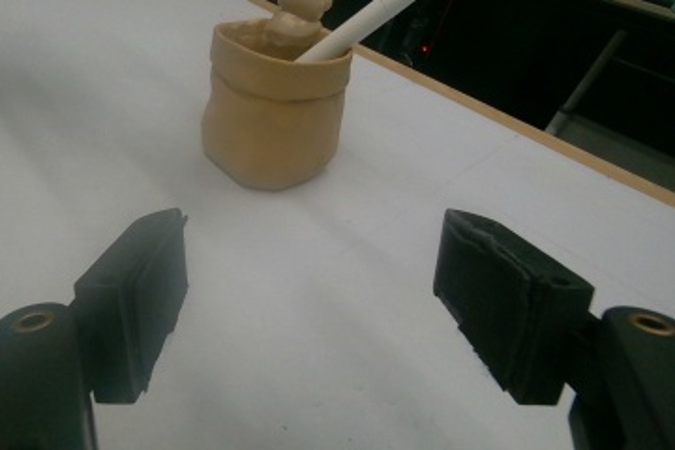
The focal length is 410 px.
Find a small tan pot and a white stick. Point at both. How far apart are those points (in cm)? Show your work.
Small tan pot: pixel (272, 117), depth: about 20.9 cm
White stick: pixel (360, 30), depth: about 20.9 cm
Offset across the image: about 6.4 cm
Depth offset = 20.9 - 20.9 = 0.0 cm
Distance = sqrt(offset across the image^2 + depth offset^2) = sqrt(6.4^2 + 0.0^2) = 6.4 cm
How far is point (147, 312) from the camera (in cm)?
7.5
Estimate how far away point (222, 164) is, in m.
0.242
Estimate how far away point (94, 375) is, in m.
0.070
